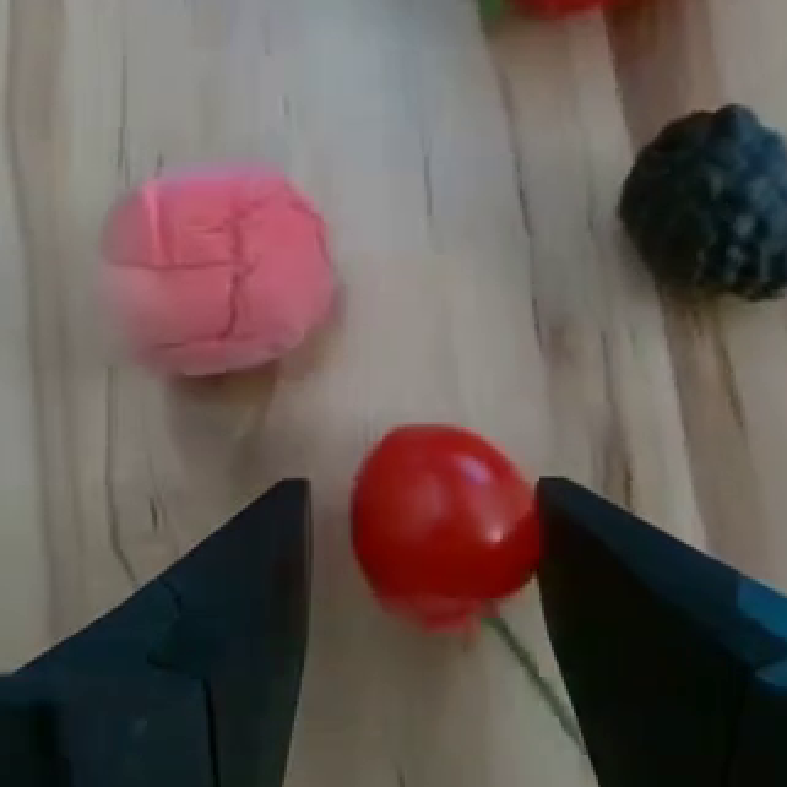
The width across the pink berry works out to 2.9 cm.
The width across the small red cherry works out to 2.4 cm.
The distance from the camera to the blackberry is 10.2 cm.
